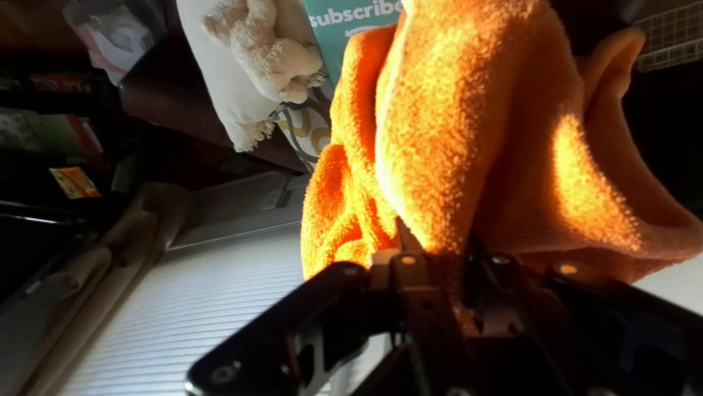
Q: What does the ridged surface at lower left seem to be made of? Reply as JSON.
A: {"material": "plastic or painted metal"}
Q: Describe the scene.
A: A dark gripper holds up a fuzzy orange cloth, lit strongly by sunlight. Behind it are a pale stuffed toy, a cream cushion and a teal item printed with "subscribe". A white ridged surface lies below, and the left side is dark and cluttered.
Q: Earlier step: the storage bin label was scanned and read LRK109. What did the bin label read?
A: It read LRK109.
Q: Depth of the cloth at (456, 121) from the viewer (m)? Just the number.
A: 0.136
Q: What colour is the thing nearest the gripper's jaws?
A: It is bright orange.
